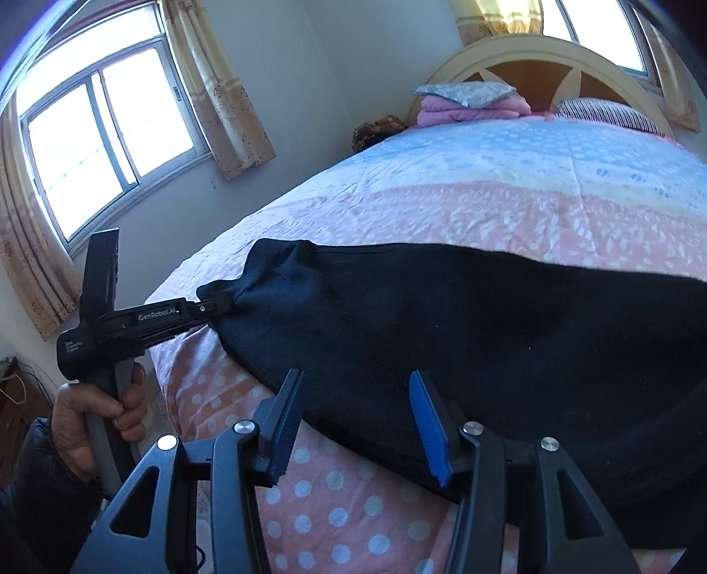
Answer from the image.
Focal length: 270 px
I need to know which of the surface at (x=496, y=139) and the surface at (x=554, y=375) is farther from the camera. the surface at (x=496, y=139)
Find the distance between the surface at (x=496, y=139) and the surface at (x=493, y=261). 63.2 cm
How far is the surface at (x=223, y=380) from where the picture was taken? 20.0 cm
What is the true 3D distance from the surface at (x=442, y=143) to the surface at (x=554, y=375)? 76.7 cm
Along the viewing direction, how far away is the surface at (x=442, y=143)? 66.5 cm
So how far away from us is the surface at (x=493, y=261) in this picture? 17.7 cm
Checking: how far is the surface at (x=498, y=495) from my camera right now? 4.6 cm
